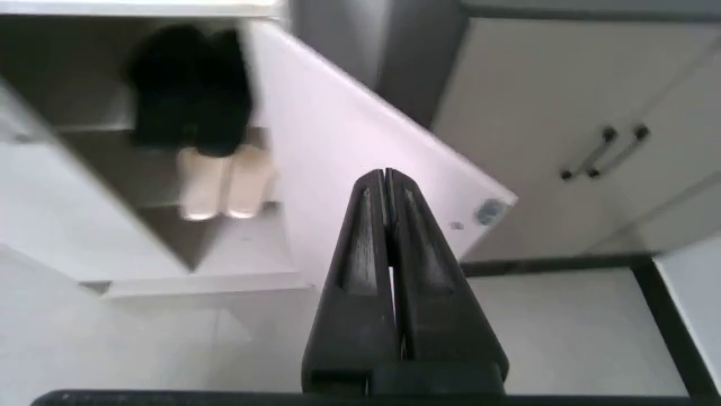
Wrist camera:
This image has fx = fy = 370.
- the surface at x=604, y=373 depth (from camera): 106.8 cm
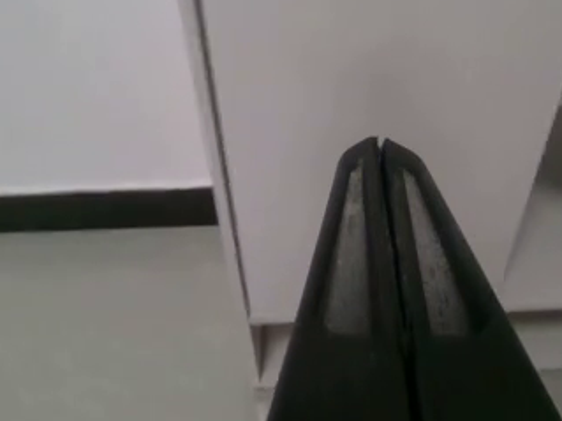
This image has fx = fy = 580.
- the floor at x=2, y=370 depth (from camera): 79.5 cm
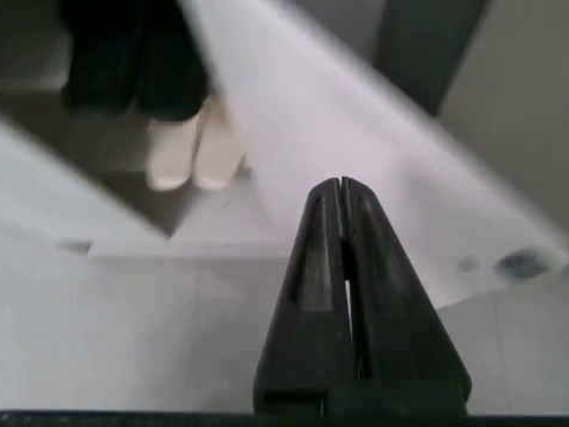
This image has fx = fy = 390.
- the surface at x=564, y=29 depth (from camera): 26.6 cm
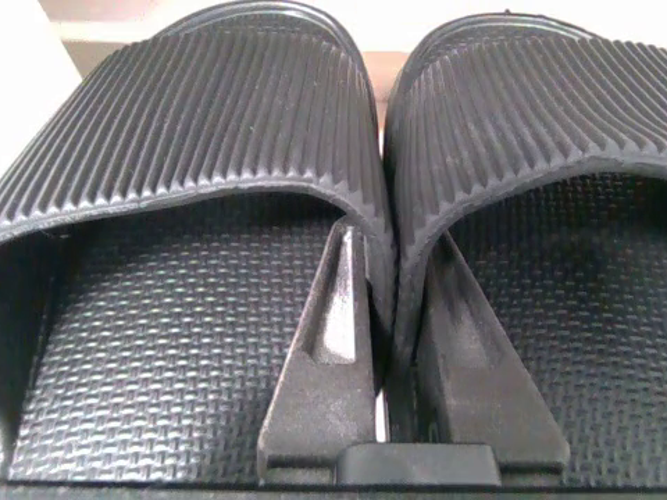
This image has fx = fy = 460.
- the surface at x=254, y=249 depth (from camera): 14.9 cm
